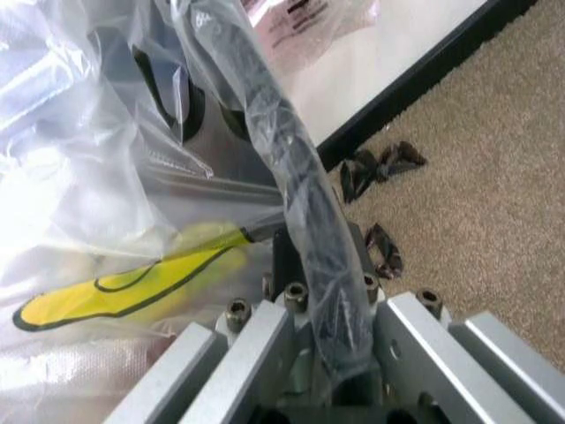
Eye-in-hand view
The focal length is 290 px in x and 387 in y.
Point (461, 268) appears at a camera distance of 0.35 metres.
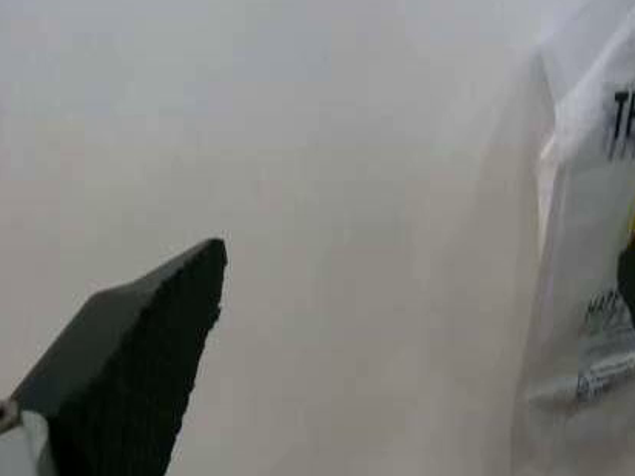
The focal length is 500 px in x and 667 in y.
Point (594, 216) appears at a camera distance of 0.41 metres.
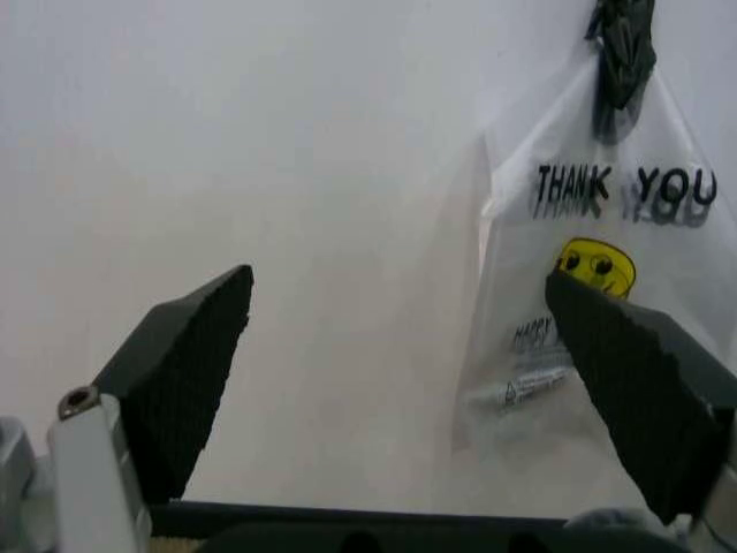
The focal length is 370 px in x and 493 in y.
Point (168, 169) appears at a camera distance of 0.44 metres.
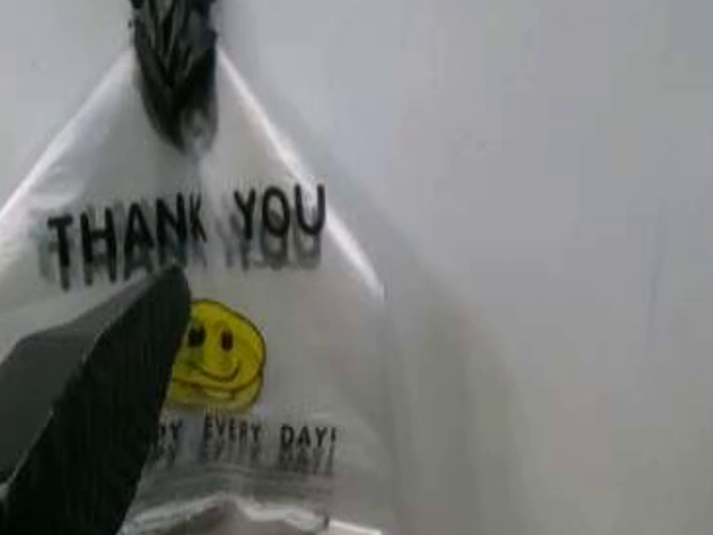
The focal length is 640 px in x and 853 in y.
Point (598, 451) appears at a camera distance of 0.56 metres.
